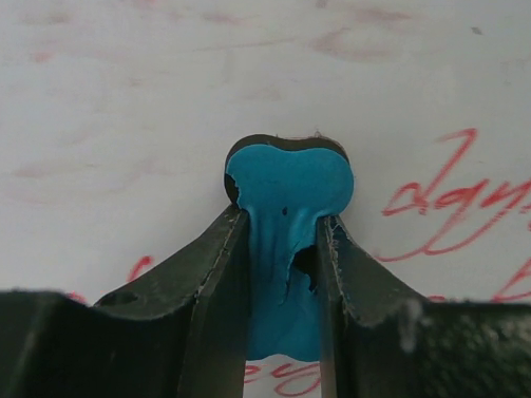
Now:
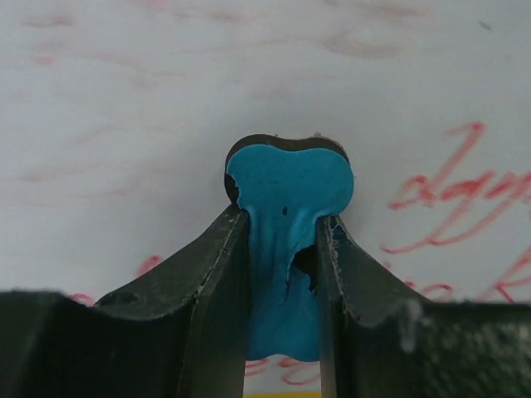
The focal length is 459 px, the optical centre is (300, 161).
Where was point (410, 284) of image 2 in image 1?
hidden
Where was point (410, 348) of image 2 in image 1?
on the gripper
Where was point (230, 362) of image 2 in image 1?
on the gripper
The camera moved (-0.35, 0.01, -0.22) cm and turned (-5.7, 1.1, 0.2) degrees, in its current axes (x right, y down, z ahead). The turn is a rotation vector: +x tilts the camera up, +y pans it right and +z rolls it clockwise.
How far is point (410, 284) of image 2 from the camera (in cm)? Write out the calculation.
In image 1: hidden, so can't triangulate
Depth by eye ≈ 17.9 cm
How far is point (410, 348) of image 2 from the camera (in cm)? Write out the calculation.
In image 1: it moves with the camera, so can't triangulate
Depth by eye ≈ 3.7 cm
